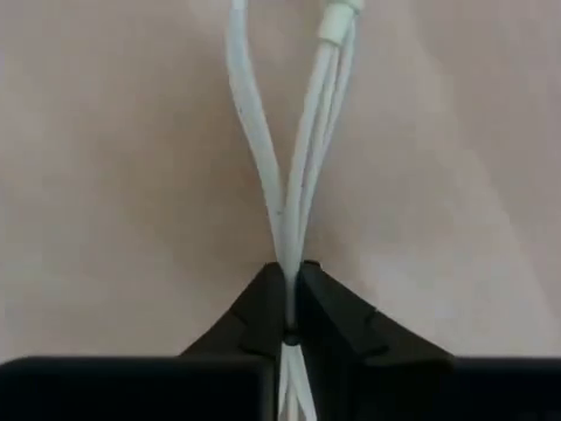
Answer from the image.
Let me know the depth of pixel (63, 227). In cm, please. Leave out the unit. 10.9
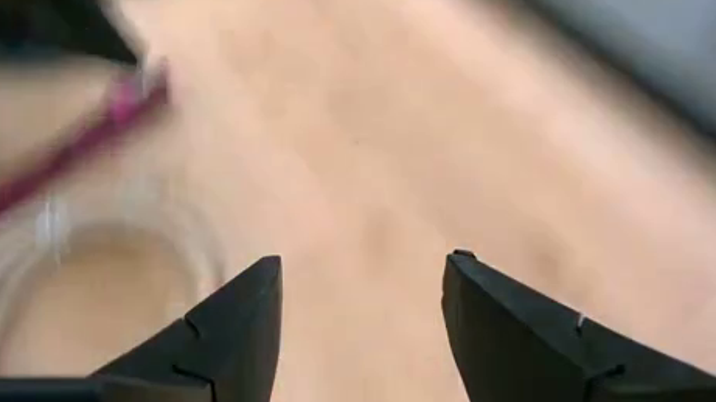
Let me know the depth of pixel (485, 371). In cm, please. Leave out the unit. 8.8
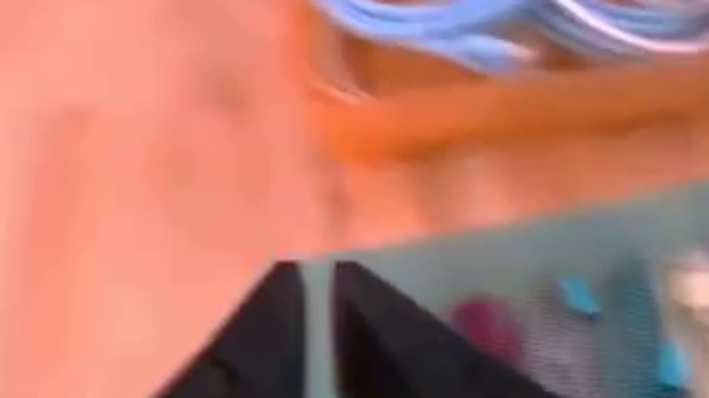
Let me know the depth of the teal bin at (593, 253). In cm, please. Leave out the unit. 34.7
